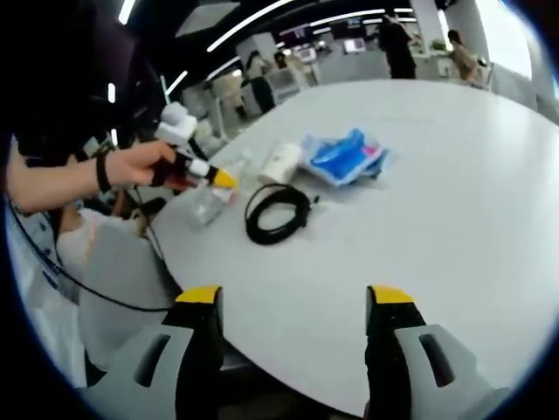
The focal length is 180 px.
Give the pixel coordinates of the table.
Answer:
[463, 192]

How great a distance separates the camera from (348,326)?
149 millimetres

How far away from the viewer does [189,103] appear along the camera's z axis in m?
3.789

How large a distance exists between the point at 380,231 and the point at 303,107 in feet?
2.193

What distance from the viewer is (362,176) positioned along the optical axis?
0.954 feet

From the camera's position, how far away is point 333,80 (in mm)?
953

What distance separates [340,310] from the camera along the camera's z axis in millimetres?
165

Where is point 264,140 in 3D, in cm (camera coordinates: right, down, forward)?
(-7.6, -20.8, 56.6)

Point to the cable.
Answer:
[278, 213]

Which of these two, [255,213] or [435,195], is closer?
[435,195]

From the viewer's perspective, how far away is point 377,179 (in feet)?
0.893

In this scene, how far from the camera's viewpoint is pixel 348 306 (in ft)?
0.539

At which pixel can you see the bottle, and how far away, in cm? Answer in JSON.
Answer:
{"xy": [205, 203], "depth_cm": 41.0}

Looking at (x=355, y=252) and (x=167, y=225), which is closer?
(x=355, y=252)

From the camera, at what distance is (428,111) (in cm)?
36.7

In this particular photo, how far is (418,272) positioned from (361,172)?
16.9 centimetres

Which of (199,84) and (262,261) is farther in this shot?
(199,84)

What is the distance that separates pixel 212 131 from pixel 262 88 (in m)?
1.953

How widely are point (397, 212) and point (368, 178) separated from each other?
3.30 inches

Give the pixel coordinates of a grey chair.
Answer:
(113, 271)

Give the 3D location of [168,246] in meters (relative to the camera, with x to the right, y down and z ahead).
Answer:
(-0.281, 0.096, 0.361)
